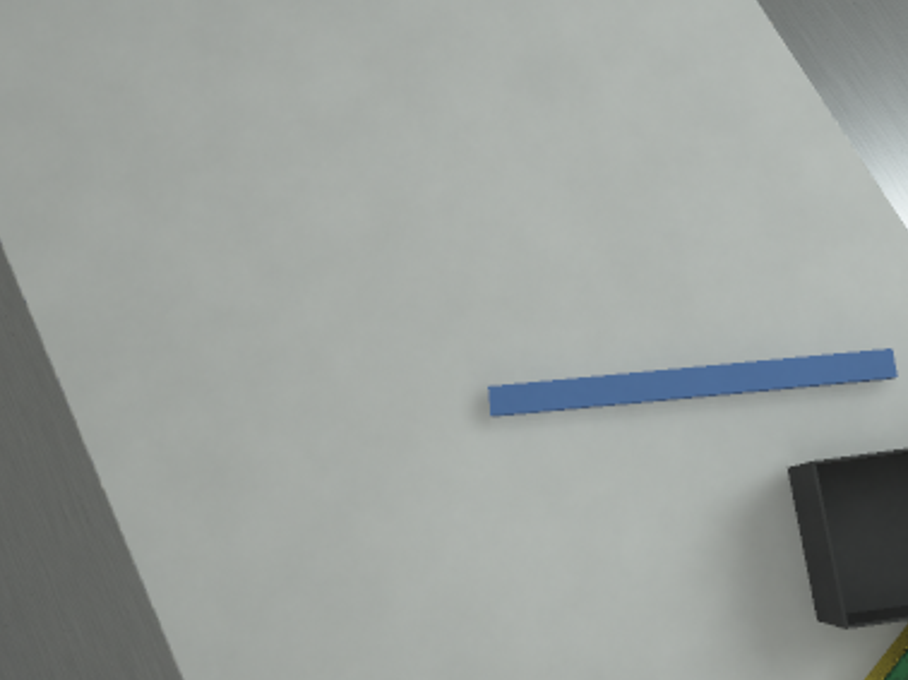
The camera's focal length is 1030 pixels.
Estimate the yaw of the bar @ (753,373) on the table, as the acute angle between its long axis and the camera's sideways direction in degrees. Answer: around 4 deg
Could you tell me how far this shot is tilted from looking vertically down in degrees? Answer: around 11 deg
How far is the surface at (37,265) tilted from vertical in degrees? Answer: around 90 deg
